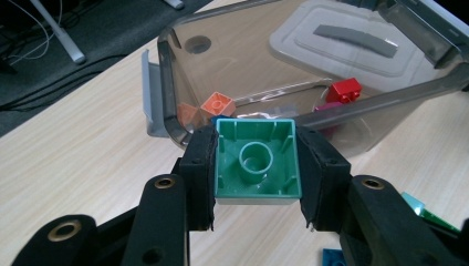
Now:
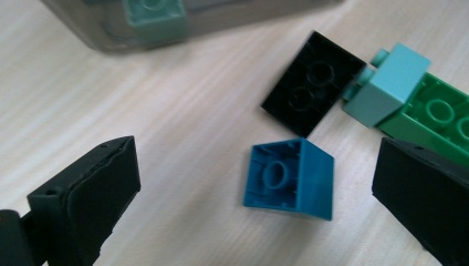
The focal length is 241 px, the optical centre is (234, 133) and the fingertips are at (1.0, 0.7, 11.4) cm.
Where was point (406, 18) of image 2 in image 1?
[413, 159]
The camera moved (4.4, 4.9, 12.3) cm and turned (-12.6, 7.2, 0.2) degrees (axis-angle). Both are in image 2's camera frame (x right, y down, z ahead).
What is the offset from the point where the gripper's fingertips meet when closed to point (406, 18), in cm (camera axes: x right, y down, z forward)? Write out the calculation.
In image 1: (413, 159)
Lens distortion: small
Without the rotation = (413, 159) rotated by (12.6, -7.2, -0.2) degrees = (370, 105)
Shift in y = 105 - 18 = 87 px
Pixels from centre = 105 - 133 = -28 px
Depth = (focal length × move down - pixels from centre × move ahead) / shift = (241 × 4.9 - (-28) × 12.3) / 87 = (1180.9 - (-344.4)) / 87 = 1525.3 / 87 = 17.5 cm
Right of the camera ≈ 12.7 cm
Down from the camera ≈ -8.4 cm
Offset = (right, down, depth) - fingertips = (12.7, -8.4, 17.5) - (1.0, 0.7, 11.4) = (11.7, -9.1, 6.1) cm
Between the fingers? no
